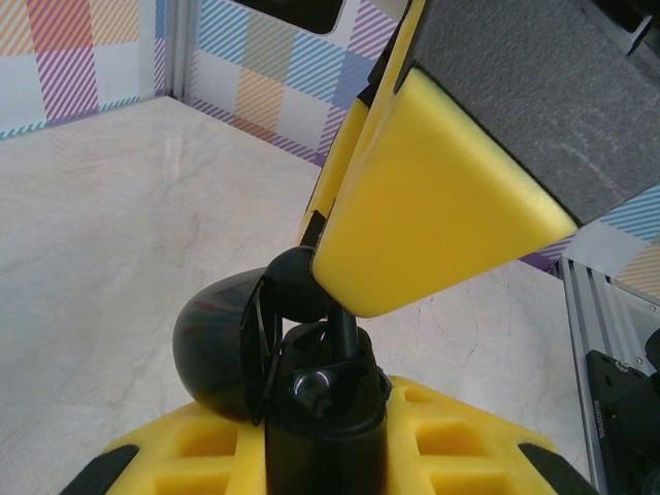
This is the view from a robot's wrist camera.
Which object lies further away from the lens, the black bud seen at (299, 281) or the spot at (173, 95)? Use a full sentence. Out of the black bud seen at (299, 281) and the spot at (173, 95), the one further from the camera is the spot at (173, 95).
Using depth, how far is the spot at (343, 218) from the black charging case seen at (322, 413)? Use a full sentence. Taking depth into account, the spot at (343, 218) and the black charging case seen at (322, 413) are 3.2 centimeters apart.
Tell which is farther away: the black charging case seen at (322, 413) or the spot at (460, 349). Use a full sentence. In this photo, of the black charging case seen at (322, 413) and the spot at (460, 349), the more distant one is the spot at (460, 349).
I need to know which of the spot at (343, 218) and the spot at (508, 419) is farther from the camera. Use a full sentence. Between the spot at (343, 218) and the spot at (508, 419), the greater distance from the camera belongs to the spot at (508, 419).
